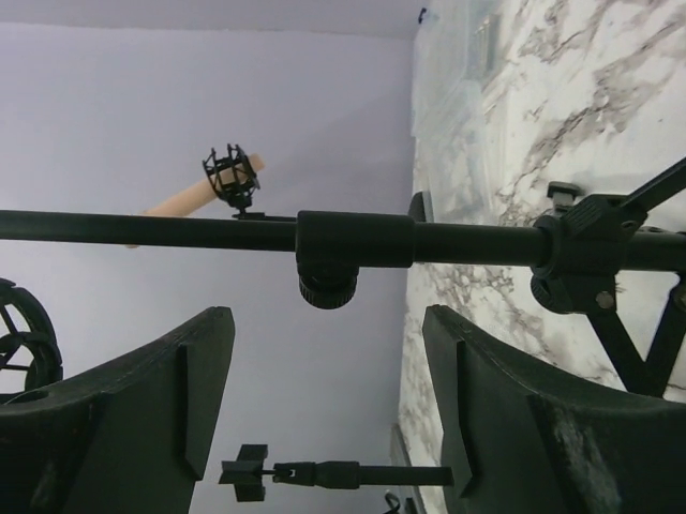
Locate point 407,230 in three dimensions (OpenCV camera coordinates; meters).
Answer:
(0.021, -0.009, 0.140)

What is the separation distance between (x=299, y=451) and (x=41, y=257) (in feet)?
2.052

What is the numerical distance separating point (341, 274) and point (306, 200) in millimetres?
653

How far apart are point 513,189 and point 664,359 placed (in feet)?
0.702

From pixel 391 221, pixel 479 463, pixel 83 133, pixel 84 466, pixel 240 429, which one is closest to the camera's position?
pixel 84 466

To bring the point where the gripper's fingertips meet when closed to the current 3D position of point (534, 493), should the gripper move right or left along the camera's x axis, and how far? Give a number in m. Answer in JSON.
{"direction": "right", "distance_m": 0.037}

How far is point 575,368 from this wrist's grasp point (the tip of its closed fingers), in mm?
175

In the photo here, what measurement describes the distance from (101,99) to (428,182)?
601 mm

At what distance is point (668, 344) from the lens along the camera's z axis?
0.470ft

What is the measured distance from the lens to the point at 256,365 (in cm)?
82.6

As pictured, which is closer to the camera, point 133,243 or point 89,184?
point 133,243

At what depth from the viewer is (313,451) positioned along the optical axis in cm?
85.7

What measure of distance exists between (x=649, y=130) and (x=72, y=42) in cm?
88.6

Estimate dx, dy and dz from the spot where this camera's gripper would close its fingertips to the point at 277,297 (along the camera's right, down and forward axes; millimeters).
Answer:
(-126, 53, 659)

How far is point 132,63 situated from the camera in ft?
2.438

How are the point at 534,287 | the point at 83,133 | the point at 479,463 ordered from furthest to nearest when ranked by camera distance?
the point at 83,133 > the point at 534,287 > the point at 479,463

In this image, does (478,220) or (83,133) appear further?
(83,133)

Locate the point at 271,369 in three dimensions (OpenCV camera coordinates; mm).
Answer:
(-146, 218, 828)

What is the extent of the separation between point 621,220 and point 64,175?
882 mm

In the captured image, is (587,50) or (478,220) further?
(478,220)

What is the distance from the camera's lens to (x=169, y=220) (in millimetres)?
142

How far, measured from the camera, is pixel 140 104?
753mm

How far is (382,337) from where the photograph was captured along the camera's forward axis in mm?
824

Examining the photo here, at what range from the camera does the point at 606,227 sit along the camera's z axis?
13.4 cm

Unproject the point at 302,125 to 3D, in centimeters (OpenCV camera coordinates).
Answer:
(-7.9, -24.4, 76.8)

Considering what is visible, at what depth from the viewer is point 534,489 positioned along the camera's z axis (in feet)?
0.224

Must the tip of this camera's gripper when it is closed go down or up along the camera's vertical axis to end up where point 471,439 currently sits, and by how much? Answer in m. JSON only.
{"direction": "down", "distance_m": 0.023}
